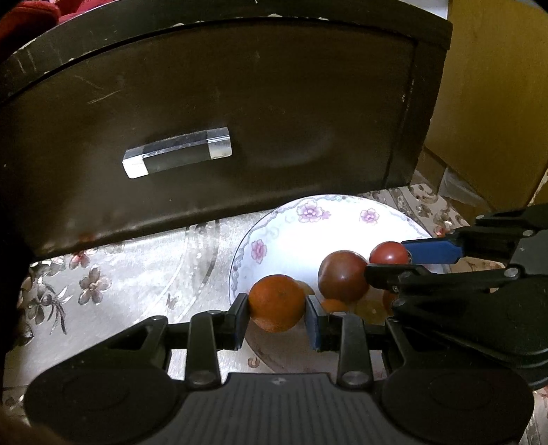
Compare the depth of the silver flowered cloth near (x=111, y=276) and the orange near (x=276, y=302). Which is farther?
The silver flowered cloth.
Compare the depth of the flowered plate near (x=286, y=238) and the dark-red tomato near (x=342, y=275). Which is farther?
The flowered plate.
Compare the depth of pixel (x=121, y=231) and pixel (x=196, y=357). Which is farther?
Pixel (x=121, y=231).
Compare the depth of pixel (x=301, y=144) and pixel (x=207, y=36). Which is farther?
Pixel (x=301, y=144).
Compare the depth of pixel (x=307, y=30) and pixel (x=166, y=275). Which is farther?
Pixel (x=166, y=275).
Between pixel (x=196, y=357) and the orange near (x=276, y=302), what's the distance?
Approx. 71 mm.
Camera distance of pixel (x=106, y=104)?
Approx. 158 mm.
